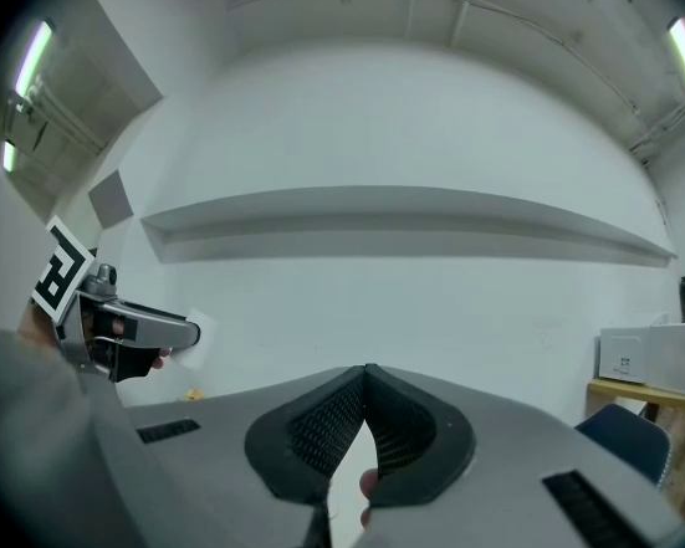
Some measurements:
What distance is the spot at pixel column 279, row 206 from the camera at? ~0.577m.
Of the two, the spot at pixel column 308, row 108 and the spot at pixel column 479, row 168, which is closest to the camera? The spot at pixel column 479, row 168.
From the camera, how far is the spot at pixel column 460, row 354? ~0.485m.
